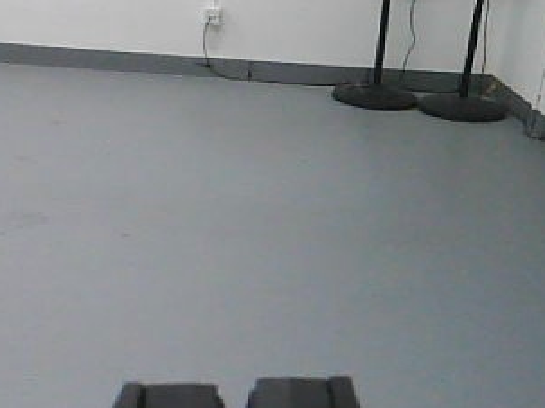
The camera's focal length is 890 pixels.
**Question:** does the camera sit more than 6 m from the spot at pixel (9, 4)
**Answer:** No

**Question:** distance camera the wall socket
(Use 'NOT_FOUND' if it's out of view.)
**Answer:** Its depth is about 4.13 m.

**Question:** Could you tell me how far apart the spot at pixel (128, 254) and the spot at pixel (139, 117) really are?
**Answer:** Around 1.28 m, point to point.

